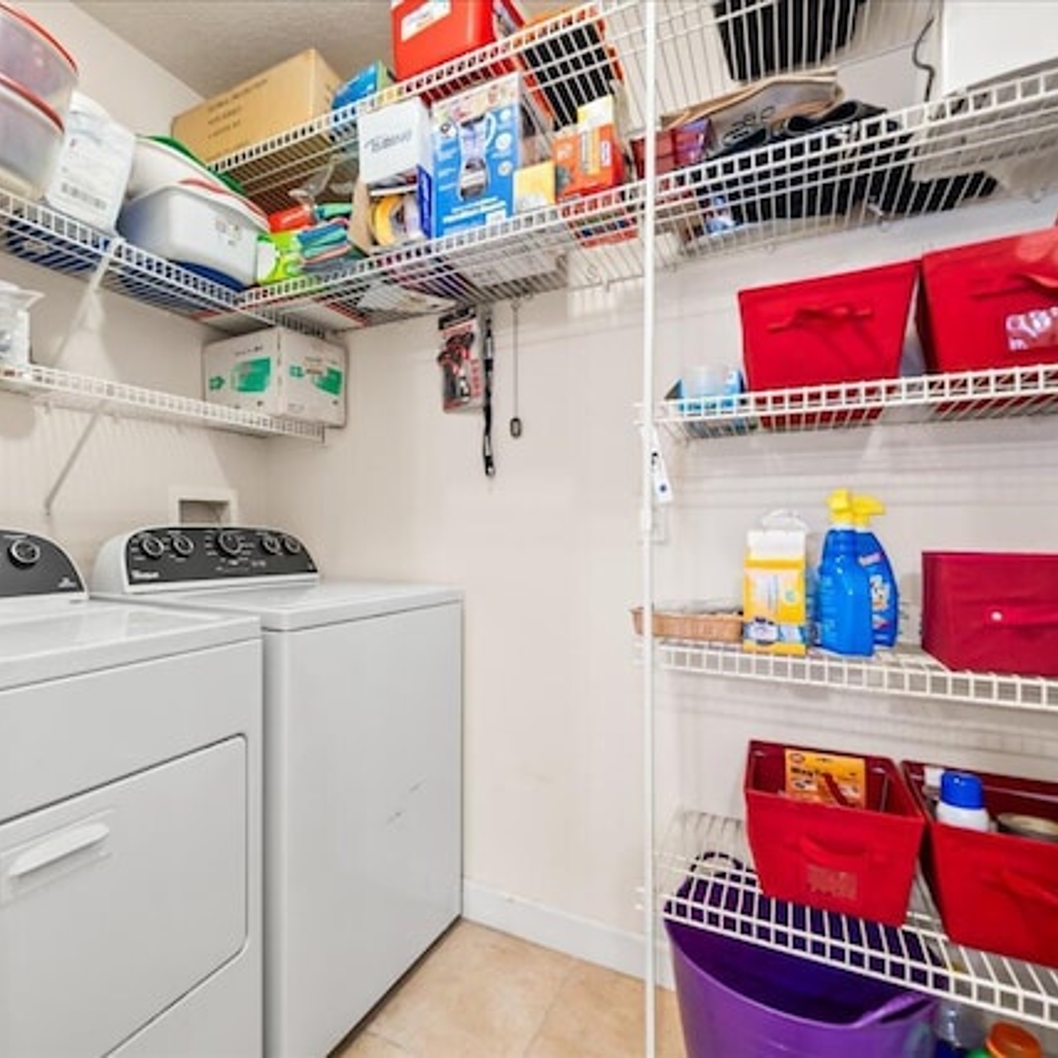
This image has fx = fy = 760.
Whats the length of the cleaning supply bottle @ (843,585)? My estimate is 26.9 centimetres.
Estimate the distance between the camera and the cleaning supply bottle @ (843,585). Close to 122.7 centimetres.
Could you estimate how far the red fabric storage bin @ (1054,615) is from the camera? Maybe 105.1 centimetres.
